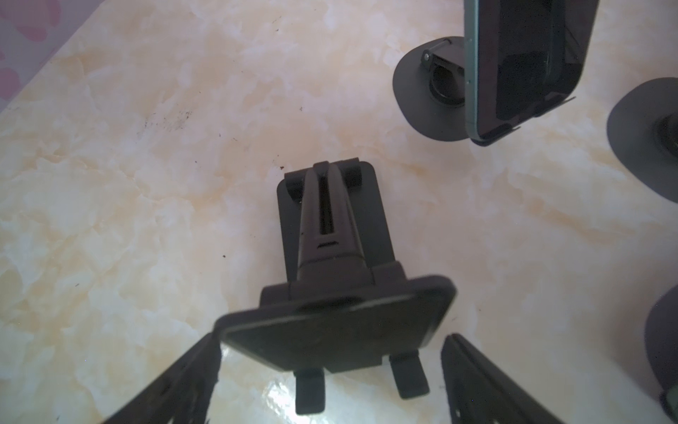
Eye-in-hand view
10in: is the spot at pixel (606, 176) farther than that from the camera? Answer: Nope
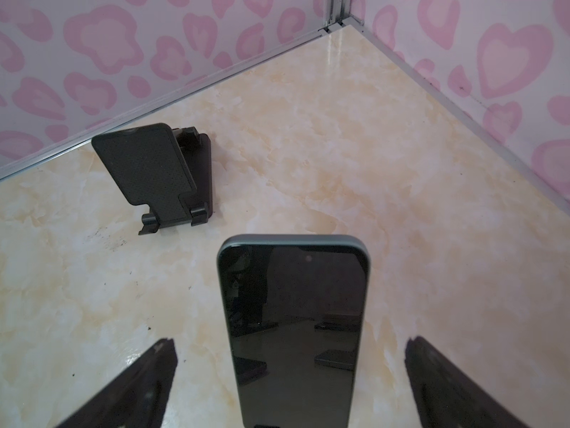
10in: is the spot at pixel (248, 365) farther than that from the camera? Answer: Nope
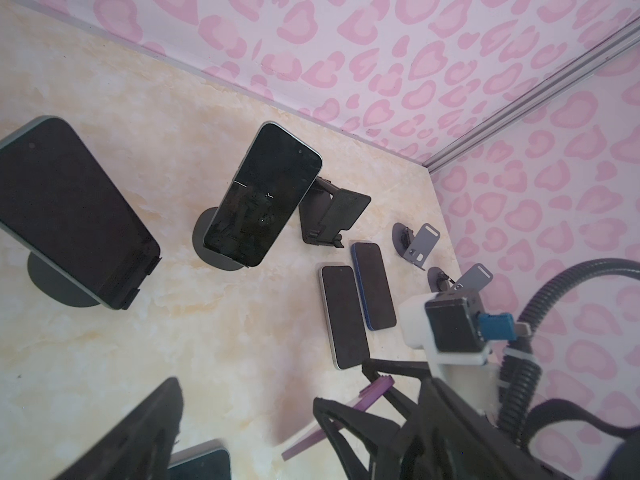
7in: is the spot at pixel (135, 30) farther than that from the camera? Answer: Yep
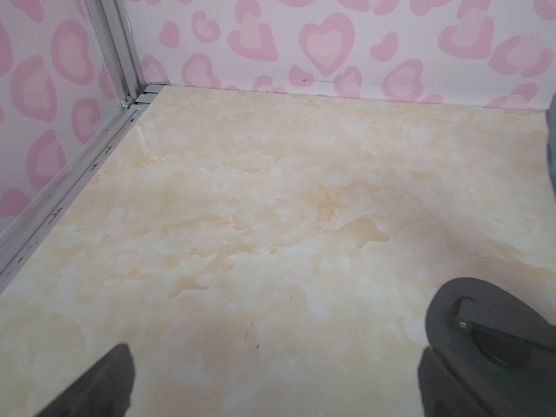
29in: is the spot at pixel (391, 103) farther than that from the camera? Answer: Nope
